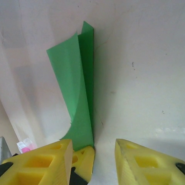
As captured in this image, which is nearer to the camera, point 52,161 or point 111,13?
point 52,161

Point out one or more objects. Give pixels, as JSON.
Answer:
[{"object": "paper", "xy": [77, 84]}]

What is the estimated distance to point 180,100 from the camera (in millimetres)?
98

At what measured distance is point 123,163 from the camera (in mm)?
70

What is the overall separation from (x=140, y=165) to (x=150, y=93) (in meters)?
0.057

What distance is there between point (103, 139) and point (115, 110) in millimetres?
51

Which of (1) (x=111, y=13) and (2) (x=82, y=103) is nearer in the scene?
(1) (x=111, y=13)

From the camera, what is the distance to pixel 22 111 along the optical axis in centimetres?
44.2

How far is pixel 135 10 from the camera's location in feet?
0.328

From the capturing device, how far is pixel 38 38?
213mm

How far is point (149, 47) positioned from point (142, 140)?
0.080 m

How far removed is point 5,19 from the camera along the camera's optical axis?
0.279 meters

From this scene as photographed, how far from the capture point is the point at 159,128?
117mm

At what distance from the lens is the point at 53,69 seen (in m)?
0.208

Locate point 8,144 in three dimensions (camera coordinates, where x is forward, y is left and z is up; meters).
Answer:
(0.708, 0.396, -0.245)

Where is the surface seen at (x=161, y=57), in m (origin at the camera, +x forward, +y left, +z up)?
(0.098, -0.045, 0.023)

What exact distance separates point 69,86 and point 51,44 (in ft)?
0.191

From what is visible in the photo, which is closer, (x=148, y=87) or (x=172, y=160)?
(x=172, y=160)
